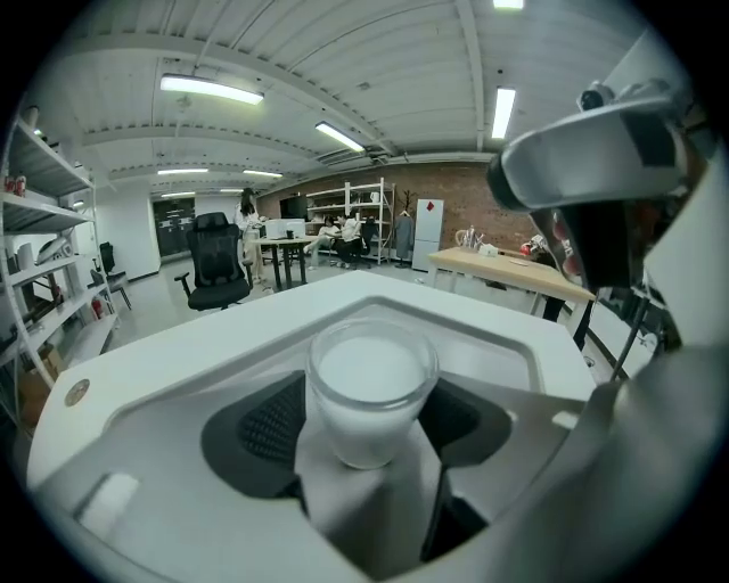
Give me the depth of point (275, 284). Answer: It's roughly 6.4ft from the lens.
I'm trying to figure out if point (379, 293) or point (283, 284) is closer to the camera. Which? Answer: Point (379, 293) is closest.
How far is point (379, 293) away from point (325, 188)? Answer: Around 14.1ft, point to point.
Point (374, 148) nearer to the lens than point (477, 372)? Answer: no
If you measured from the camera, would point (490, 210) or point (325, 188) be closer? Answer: I'd say point (490, 210).
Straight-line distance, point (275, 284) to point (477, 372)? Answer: Approximately 7.2ft.
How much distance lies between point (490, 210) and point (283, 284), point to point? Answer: Looks like 10.5ft.
